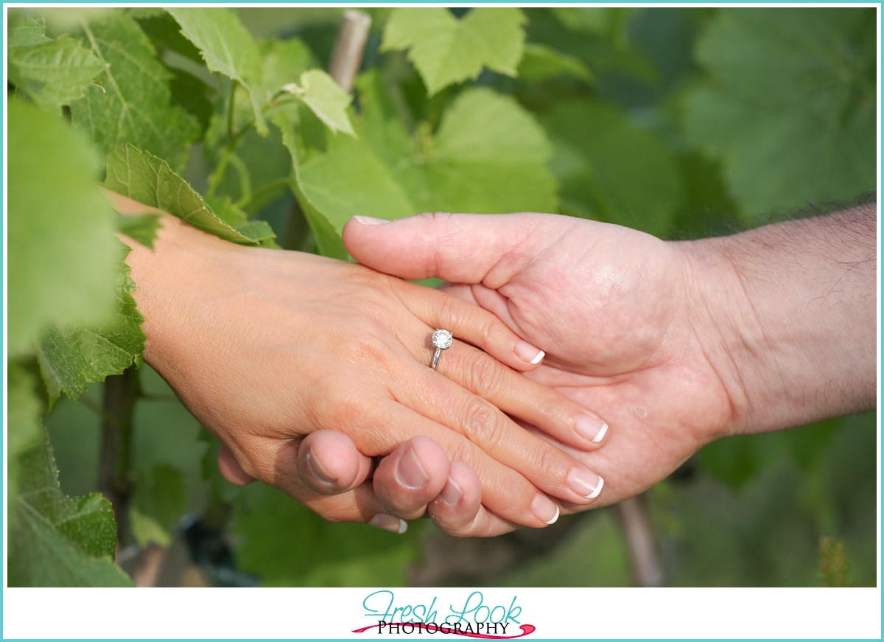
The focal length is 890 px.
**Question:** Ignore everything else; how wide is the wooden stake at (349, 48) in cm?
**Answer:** 1.2 cm

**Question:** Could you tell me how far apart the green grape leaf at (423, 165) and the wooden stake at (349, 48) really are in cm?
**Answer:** 6.4 cm

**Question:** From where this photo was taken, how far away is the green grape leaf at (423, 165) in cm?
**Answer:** 40.7 cm

